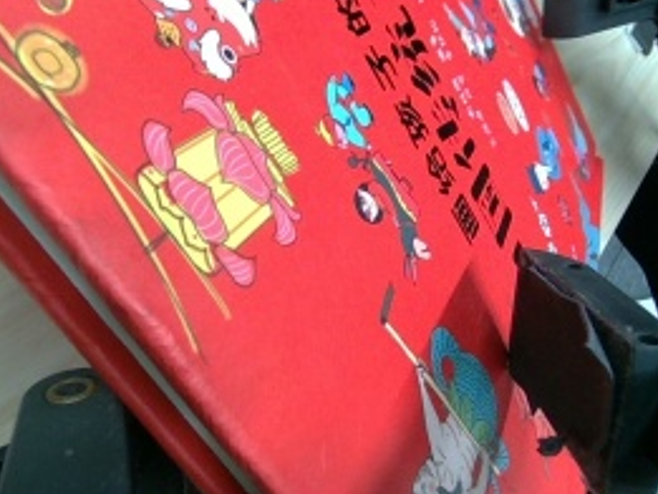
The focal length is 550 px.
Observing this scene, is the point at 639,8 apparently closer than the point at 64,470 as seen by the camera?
No

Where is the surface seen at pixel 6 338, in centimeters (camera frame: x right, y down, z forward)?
(-6.7, 1.9, 11.2)

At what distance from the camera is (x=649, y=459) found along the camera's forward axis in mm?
74

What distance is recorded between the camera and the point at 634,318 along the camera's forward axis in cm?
7.9

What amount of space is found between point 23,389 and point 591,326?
10.7cm

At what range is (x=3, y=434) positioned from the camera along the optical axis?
0.348ft

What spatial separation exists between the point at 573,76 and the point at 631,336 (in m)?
0.27

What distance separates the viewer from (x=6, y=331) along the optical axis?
11.2cm

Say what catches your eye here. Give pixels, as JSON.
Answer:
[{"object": "cover", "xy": [329, 215]}]

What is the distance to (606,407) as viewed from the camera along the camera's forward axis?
0.07 m

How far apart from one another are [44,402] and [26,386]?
0.165 ft

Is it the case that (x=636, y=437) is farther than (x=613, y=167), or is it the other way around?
(x=613, y=167)

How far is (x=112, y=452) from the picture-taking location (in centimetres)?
6.0

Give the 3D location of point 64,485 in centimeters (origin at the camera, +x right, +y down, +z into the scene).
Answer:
(-2.7, 2.4, 5.5)

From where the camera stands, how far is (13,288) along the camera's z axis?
0.380 ft

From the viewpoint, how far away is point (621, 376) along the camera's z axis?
7.3cm
